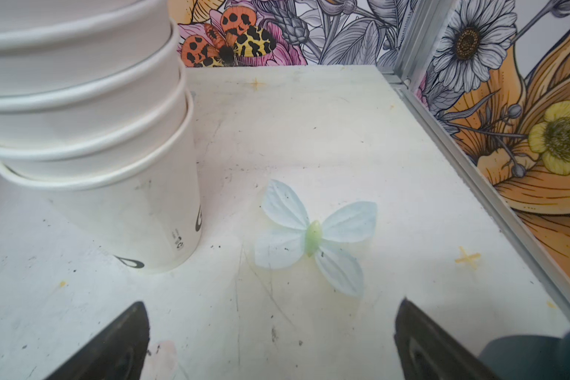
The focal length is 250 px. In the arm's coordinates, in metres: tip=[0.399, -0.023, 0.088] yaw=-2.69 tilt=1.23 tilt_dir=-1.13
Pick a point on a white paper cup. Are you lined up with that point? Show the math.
White paper cup: at (136, 206)
Going straight down, the gripper lands at: (271, 355)
Gap right in the image ≈ -0.067 m
Gap up in the image ≈ 0.043 m
Image right, in the arm's axes = (cos(yaw), sin(yaw)) = (cos(-2.69), sin(-2.69)) = (-0.900, -0.436)
Image up, in the arm's axes = (-sin(yaw), cos(yaw)) = (0.436, -0.900)
Move = gap right × image right + gap up × image up = -0.067 × (-0.900, -0.436) + 0.043 × (0.436, -0.900) = (0.079, -0.009) m
Goal = tip + move = (0.399, -0.023) + (0.079, -0.009) = (0.478, -0.032) m
Distance to move = √(0.079² + (-0.009)²) = 0.080 m
Lined up (within 0.02 m)? 0.080 ≥ 0.02, so no
